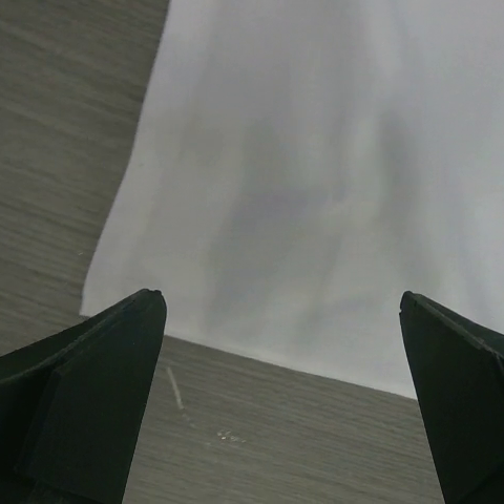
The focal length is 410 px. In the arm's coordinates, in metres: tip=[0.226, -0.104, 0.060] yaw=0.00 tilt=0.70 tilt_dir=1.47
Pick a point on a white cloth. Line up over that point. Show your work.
White cloth: pixel (339, 154)
Where the gripper would land: (273, 274)
Error right in the picture ≈ 0.031 m
Error up in the picture ≈ 0.055 m
Picture right, in the arm's axes = (cos(yaw), sin(yaw)) = (cos(0.00), sin(0.00)) = (1.000, 0.000)
Picture up, in the arm's axes = (-sin(yaw), cos(yaw)) = (0.000, 1.000)
Move = error right × picture right + error up × picture up = 0.031 × (1.000, 0.000) + 0.055 × (0.000, 1.000) = (0.031, 0.055) m
Target = tip + move = (0.226, -0.104) + (0.031, 0.055) = (0.257, -0.049) m
Length of the move = √(0.031² + 0.055²) = 0.063 m
Lined up to begin with (within 0.02 m)? 0.063 ≥ 0.02, so no
